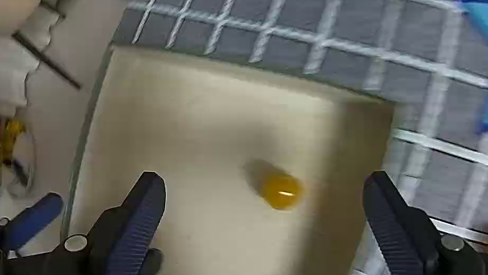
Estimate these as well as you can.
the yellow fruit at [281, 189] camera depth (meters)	0.173
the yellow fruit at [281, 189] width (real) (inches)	0.9
